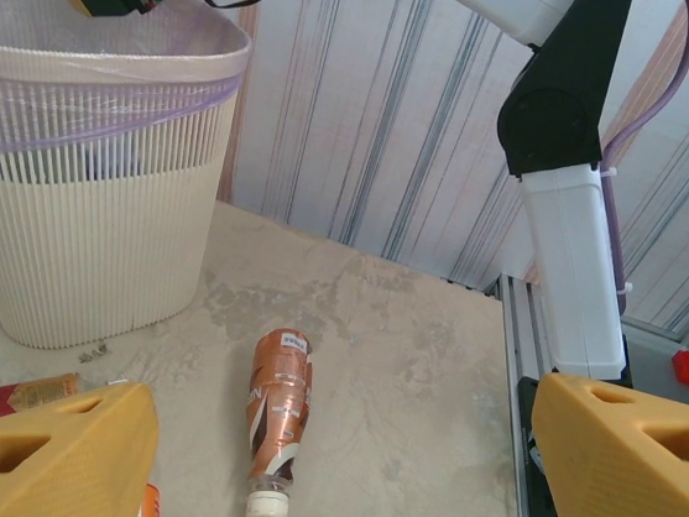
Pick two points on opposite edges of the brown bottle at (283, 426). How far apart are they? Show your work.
Physical size ~ 4.9 cm
Opposite edges: (247, 423), (304, 428)
Size in pixels = sqrt((304 - 247)**2 + (428 - 423)**2) = 57 px
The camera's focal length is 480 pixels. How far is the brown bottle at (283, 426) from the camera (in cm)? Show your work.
Depth = focal length * physical size / size in pixels = 480 * 4.9 / 57 = 41.3 cm
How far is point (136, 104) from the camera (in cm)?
34.3
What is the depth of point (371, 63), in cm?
65.8
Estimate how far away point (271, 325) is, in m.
0.561
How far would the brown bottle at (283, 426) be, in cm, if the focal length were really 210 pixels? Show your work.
Depth = focal length * physical size / size in pixels = 210 * 4.9 / 57 = 18.1 cm
